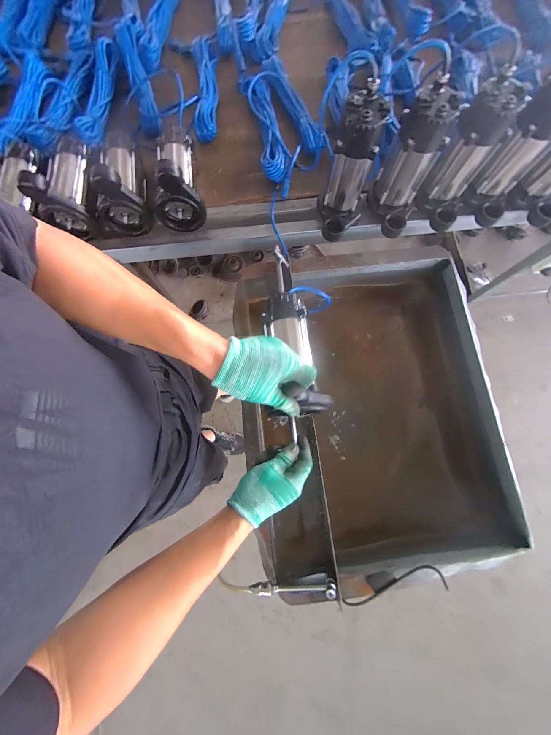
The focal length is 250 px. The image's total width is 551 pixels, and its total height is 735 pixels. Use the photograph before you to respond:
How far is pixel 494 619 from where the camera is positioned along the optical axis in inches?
42.23

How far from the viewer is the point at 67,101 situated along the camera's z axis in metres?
0.710

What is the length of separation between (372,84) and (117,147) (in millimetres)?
594

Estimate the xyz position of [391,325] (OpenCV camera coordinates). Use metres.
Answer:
(0.320, -0.114, 0.694)

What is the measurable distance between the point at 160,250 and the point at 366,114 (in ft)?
1.774

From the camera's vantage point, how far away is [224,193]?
70.3 centimetres

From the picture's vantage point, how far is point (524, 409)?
1.290 metres

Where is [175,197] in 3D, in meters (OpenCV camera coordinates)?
(-0.232, -0.393, 0.584)

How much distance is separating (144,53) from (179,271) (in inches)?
31.81

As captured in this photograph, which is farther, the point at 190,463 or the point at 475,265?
the point at 475,265

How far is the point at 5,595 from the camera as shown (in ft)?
0.482

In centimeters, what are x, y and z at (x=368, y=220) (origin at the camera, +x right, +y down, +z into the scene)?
(25.0, -39.7, 67.9)

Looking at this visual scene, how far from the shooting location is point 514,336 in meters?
1.402

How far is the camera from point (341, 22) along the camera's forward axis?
817 mm

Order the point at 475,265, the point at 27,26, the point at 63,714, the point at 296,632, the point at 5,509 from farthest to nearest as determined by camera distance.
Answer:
the point at 475,265 > the point at 296,632 > the point at 27,26 > the point at 63,714 > the point at 5,509

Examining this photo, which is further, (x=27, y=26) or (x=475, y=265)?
(x=475, y=265)

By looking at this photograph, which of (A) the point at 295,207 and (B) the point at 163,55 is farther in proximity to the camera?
(B) the point at 163,55

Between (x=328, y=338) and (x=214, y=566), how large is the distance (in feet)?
1.841

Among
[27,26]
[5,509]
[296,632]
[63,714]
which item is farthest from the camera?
[296,632]

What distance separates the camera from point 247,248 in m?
0.708

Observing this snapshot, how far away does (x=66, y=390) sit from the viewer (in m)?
0.198

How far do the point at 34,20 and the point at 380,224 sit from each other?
125.7 centimetres

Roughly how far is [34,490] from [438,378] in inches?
34.26
